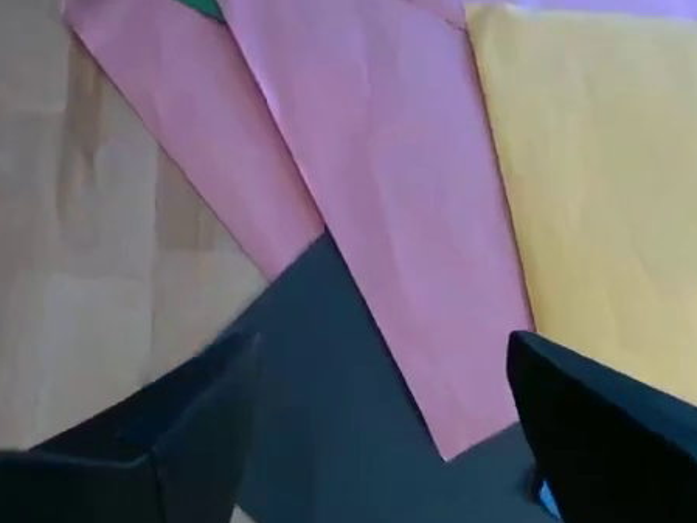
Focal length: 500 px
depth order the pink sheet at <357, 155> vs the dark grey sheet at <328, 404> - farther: The pink sheet
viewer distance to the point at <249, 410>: 0.095 m
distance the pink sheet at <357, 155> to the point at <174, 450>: 0.217 m
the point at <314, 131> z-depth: 0.261 m
